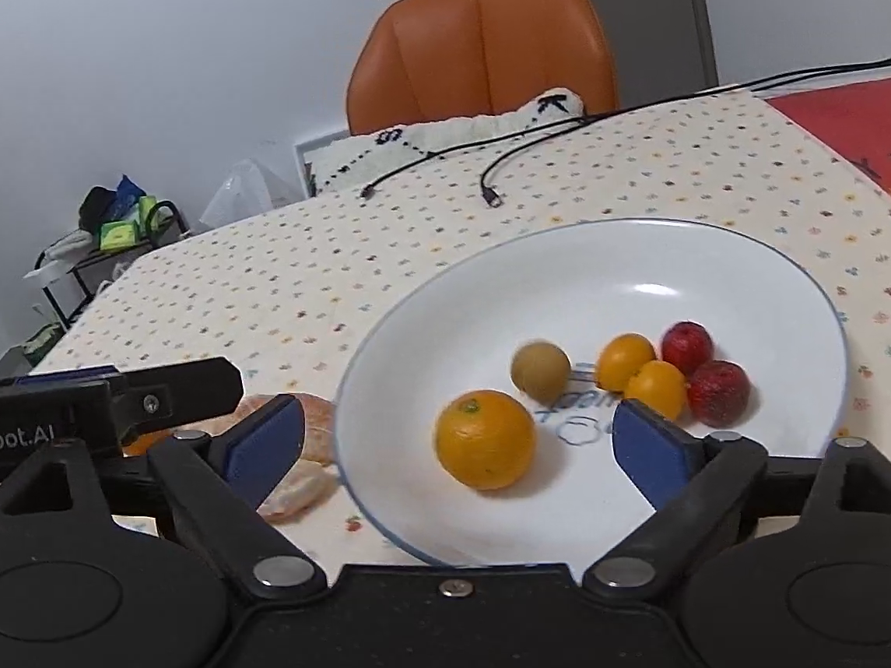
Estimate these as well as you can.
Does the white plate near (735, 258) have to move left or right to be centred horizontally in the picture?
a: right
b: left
b
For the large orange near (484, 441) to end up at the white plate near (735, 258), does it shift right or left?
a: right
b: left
a
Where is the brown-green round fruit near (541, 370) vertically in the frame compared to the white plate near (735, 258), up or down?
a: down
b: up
a
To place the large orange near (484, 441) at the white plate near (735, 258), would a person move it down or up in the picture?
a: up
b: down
a
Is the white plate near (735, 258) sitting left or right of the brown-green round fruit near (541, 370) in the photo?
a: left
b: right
b
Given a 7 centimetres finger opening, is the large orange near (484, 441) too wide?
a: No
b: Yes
a
